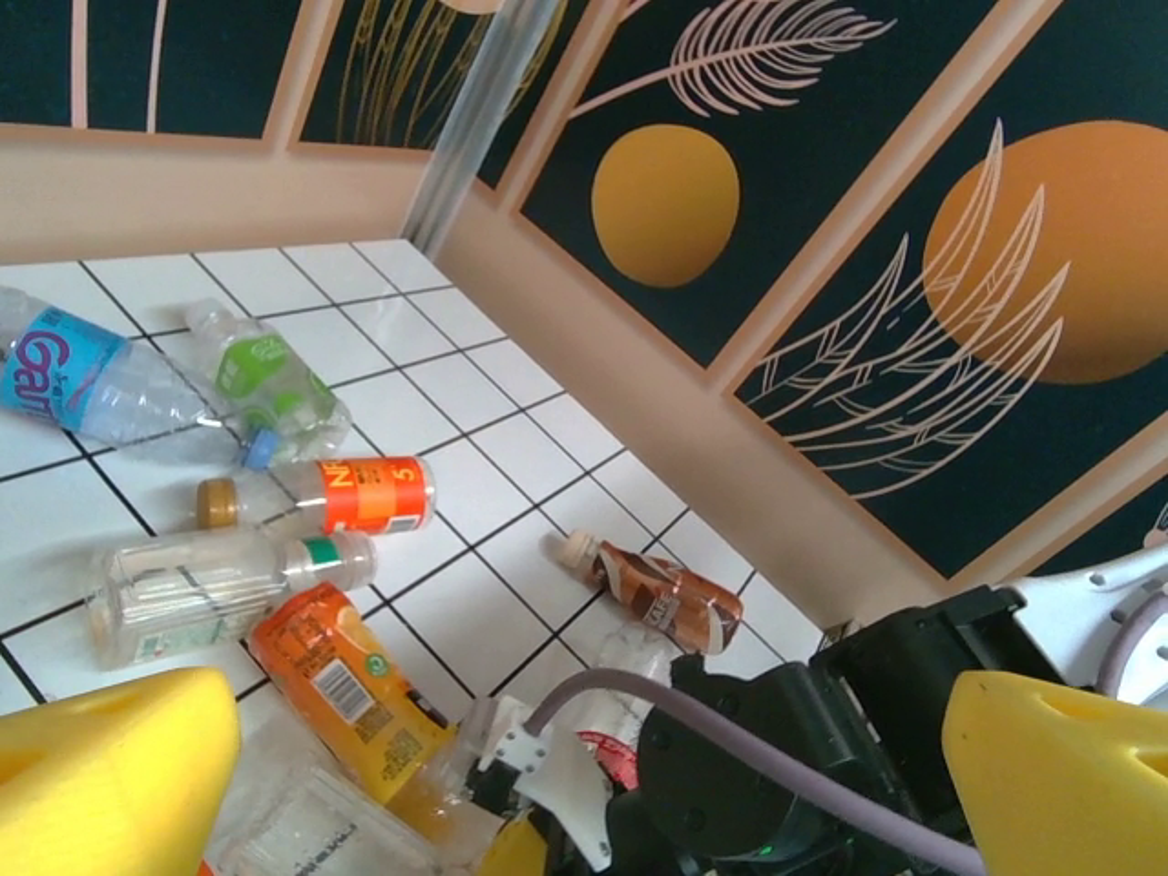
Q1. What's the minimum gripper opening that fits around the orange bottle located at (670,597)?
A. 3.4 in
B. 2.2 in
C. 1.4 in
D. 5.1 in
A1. B

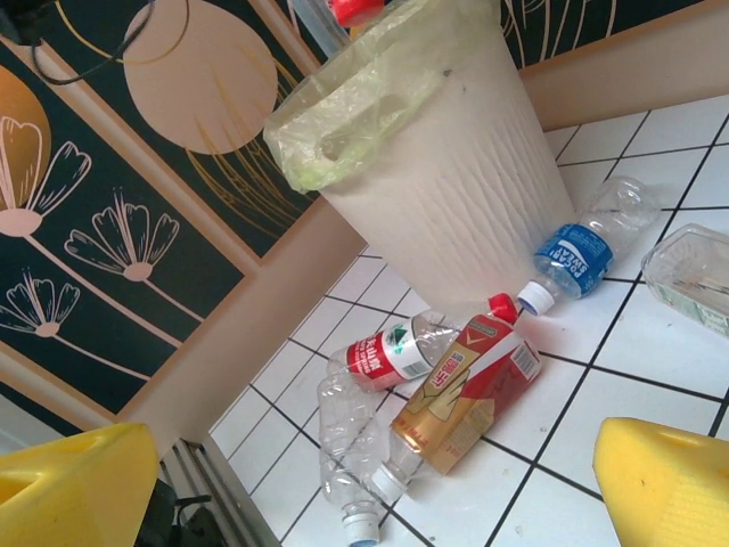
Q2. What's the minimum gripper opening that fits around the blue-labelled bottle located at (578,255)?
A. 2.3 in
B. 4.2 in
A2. A

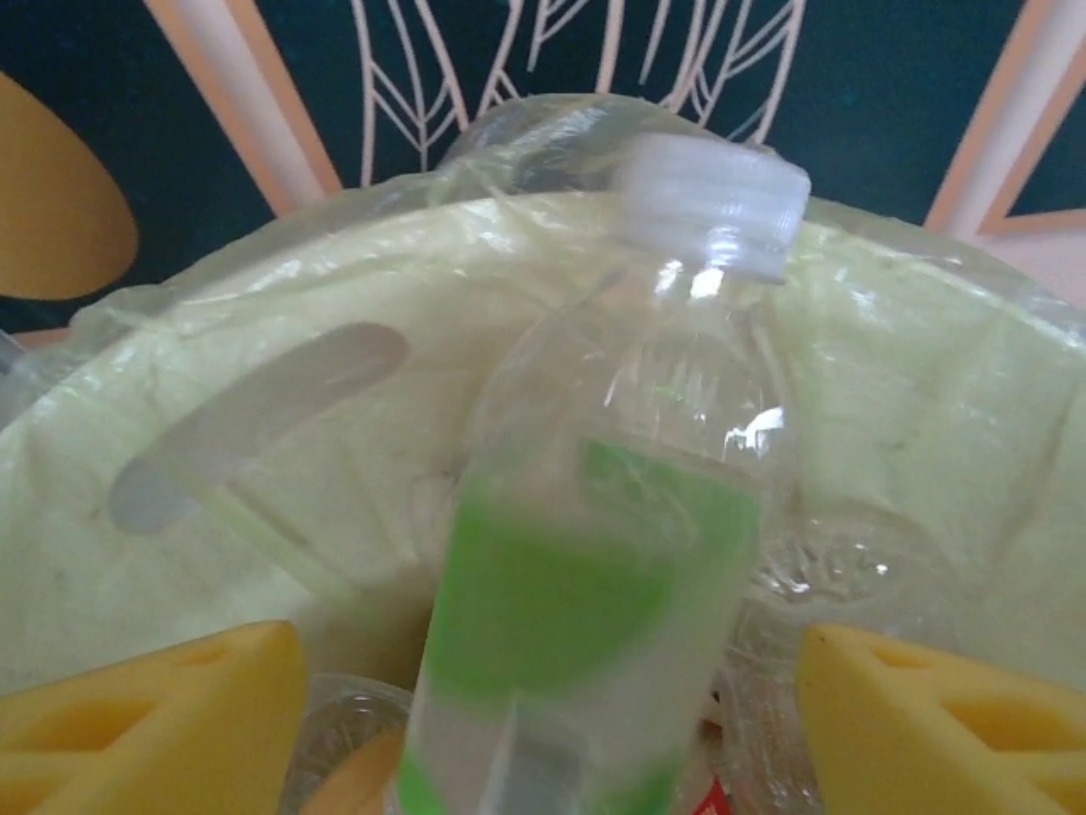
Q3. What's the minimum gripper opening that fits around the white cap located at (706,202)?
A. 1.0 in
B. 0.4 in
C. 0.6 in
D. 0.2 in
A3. A

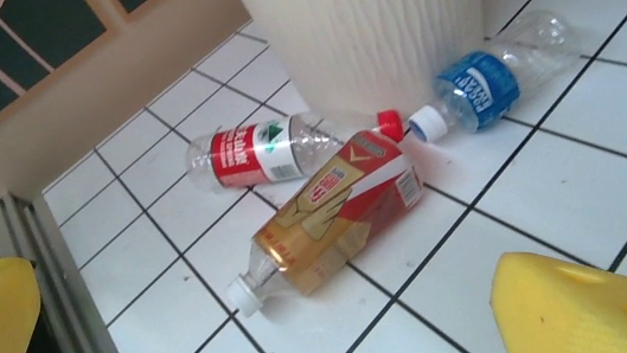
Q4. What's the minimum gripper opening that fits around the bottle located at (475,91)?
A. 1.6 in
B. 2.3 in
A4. B

